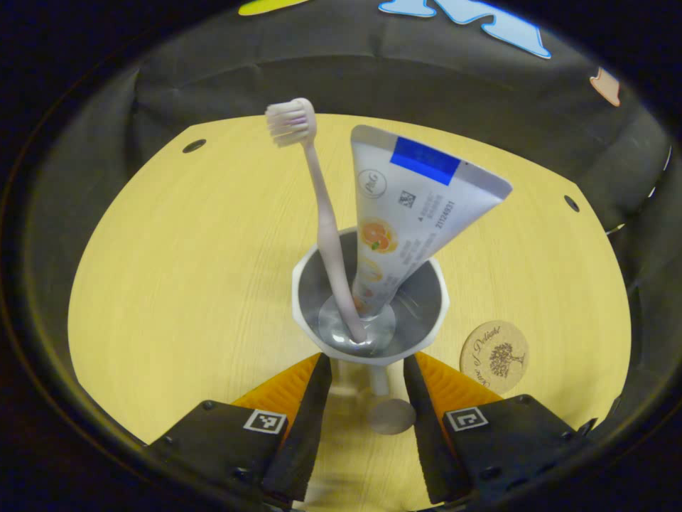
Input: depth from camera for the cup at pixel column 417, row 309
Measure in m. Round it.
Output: 0.14
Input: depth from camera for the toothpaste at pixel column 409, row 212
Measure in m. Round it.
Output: 0.08
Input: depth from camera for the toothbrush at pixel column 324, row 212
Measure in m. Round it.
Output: 0.11
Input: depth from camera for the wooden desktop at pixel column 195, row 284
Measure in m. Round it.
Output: 0.23
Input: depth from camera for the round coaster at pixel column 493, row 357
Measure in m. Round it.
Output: 0.18
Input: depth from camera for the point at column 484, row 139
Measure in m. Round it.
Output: 0.42
